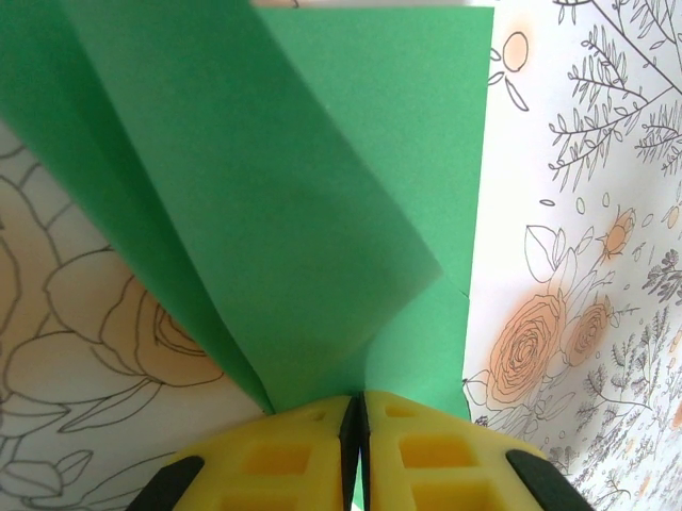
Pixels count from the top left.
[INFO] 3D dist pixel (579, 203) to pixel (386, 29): 9 centimetres
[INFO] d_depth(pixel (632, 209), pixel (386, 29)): 8 centimetres
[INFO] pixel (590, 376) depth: 17 centimetres
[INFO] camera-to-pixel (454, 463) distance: 7 centimetres
